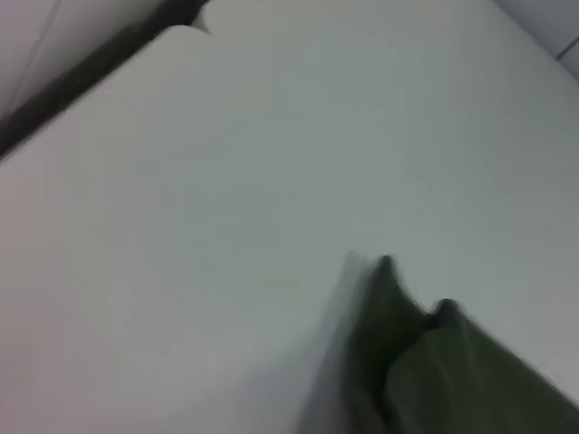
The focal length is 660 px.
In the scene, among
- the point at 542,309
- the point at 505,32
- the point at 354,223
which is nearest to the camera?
the point at 354,223

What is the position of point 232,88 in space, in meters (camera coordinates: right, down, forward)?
(-0.033, -0.076, 0.394)

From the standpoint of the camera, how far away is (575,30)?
0.948m

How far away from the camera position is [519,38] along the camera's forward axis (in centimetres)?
89.8

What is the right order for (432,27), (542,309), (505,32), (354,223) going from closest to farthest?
1. (354,223)
2. (542,309)
3. (432,27)
4. (505,32)

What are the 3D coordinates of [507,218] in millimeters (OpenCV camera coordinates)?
(170, 1, 520)

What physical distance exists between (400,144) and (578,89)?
55.5cm

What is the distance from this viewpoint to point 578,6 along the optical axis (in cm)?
92.9

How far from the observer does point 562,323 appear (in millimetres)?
465

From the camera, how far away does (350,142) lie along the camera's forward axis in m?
0.445

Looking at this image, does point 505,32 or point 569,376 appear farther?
point 505,32

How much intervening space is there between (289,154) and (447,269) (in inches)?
4.95

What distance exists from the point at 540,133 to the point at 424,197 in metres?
0.296

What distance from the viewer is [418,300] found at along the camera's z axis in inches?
14.76

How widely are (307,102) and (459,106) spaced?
216 mm

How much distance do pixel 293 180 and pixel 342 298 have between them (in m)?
0.077

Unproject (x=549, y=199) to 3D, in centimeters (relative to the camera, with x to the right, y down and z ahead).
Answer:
(23.3, -1.6, 59.6)

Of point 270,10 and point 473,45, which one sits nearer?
point 270,10

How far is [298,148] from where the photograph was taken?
1.301 feet

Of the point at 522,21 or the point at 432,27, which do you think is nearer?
the point at 432,27

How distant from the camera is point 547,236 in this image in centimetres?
54.3

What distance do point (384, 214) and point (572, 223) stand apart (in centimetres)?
26.6

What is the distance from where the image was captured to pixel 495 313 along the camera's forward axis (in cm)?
41.9
